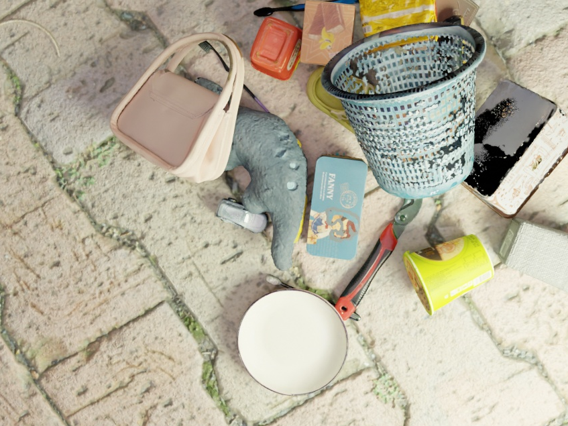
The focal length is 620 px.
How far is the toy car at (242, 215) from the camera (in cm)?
105.2
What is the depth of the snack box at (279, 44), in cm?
99.9
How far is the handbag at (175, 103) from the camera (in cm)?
97.9
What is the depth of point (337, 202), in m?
0.988
